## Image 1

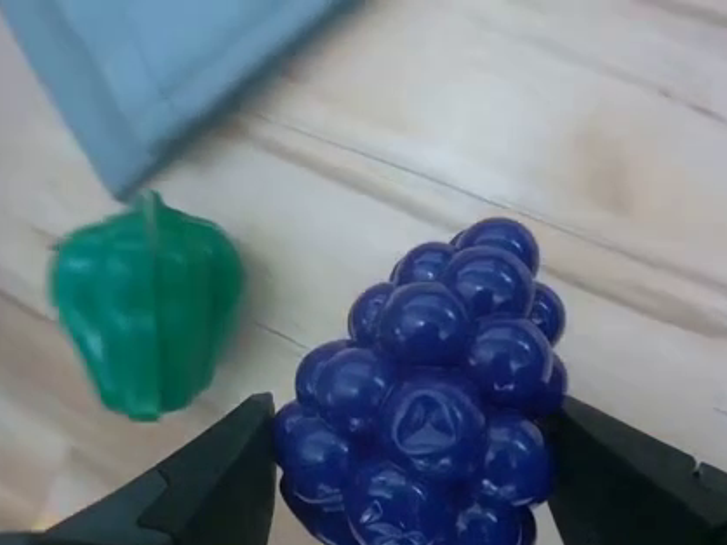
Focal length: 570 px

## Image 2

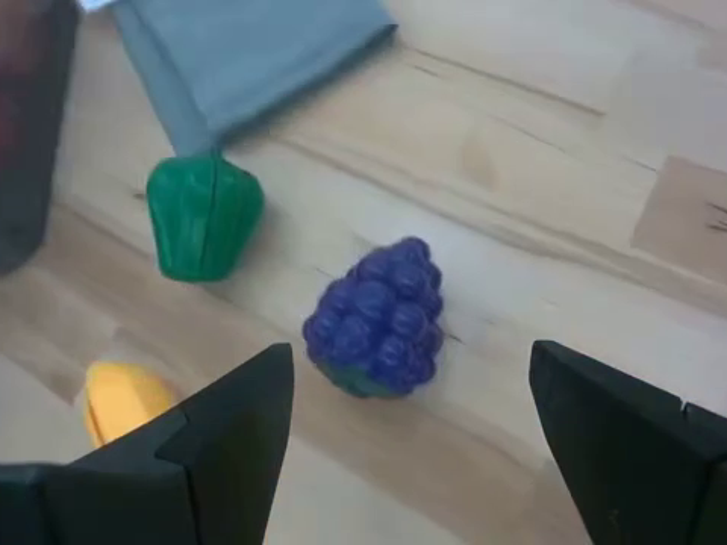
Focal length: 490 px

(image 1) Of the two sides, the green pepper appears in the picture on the left.
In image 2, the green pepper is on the left.
